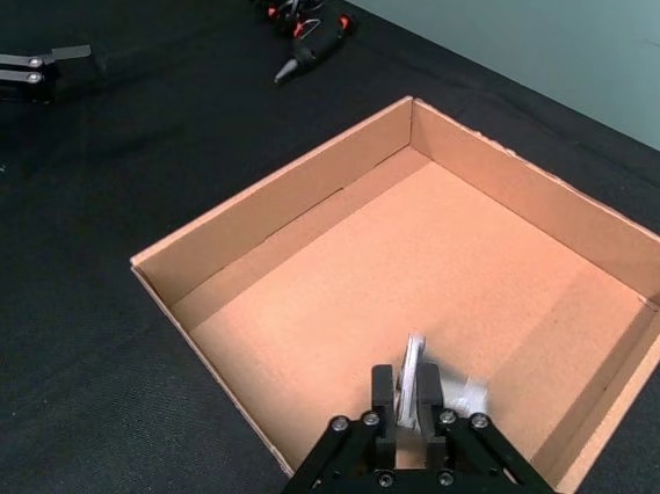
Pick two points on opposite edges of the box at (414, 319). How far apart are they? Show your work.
Real span ~ 20.2 cm
Opposite edges: (219, 206), (610, 434)
Span in the image = sqrt((610 - 219)**2 + (434 - 206)**2) = 453 px
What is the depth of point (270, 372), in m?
0.221
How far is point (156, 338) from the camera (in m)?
0.233
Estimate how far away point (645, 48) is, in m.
0.549
